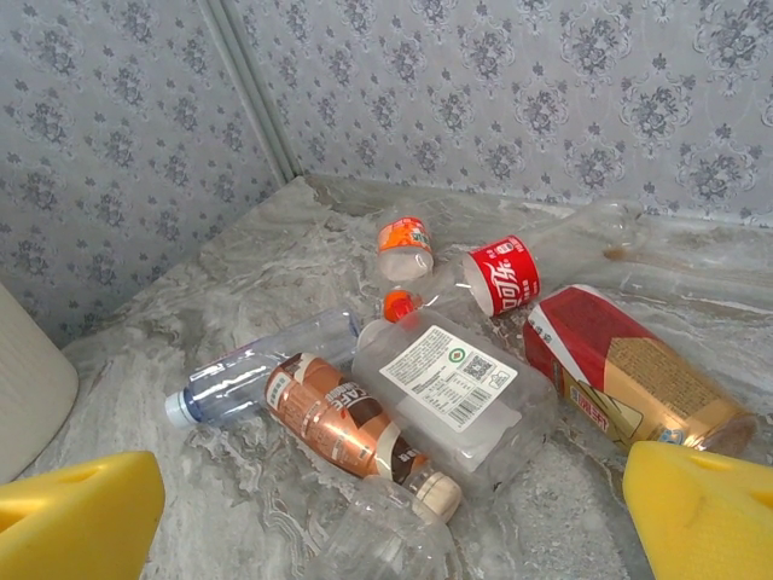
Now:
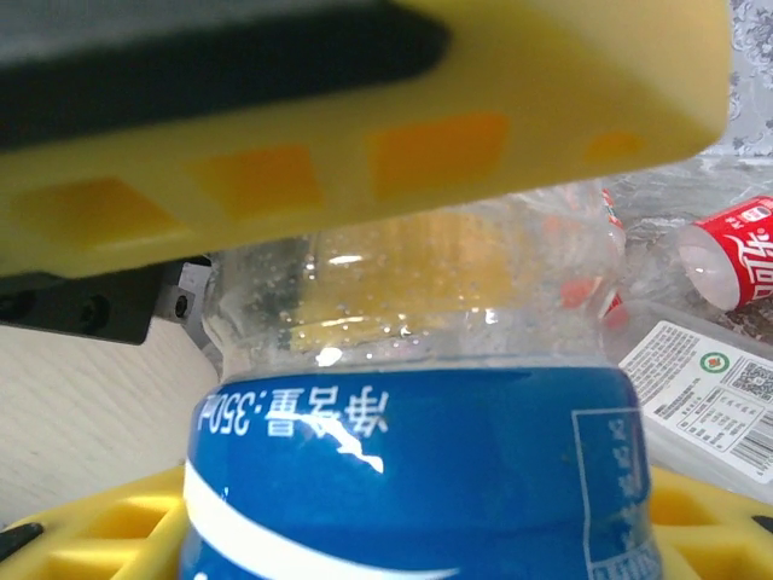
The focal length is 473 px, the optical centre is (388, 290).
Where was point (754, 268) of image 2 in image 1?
[501, 287]
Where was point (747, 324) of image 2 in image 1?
[502, 326]
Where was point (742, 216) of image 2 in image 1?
[496, 249]
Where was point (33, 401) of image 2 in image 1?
out of view
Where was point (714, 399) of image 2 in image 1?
[450, 380]
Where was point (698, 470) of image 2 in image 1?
[430, 427]
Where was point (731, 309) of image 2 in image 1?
[491, 316]
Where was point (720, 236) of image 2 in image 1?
[481, 263]
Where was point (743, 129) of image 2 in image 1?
[528, 180]
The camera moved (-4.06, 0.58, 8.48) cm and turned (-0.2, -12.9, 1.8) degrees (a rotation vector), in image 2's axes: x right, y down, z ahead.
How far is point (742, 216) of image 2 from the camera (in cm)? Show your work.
In image 1: (496, 249)
Lens distortion: small
Corrected for the turn = (496, 249) rotated by (0.2, 12.9, -1.8) degrees = (615, 238)
Disparity in x = 615 − 742 = -127 px
Pixels from centre = 615 − 388 = 227 px
Depth = (focal length × move right − pixels from centre × move ahead) / disparity = (473 × (-4.06) − 227 × 8.48) / (-127) = (-1920.38 − 1924.96) / (-127) = -3845.34 / (-127) = 30.3 cm
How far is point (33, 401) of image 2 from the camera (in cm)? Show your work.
In image 1: out of view, so can't triangulate
Depth by eye ≈ 34.0 cm
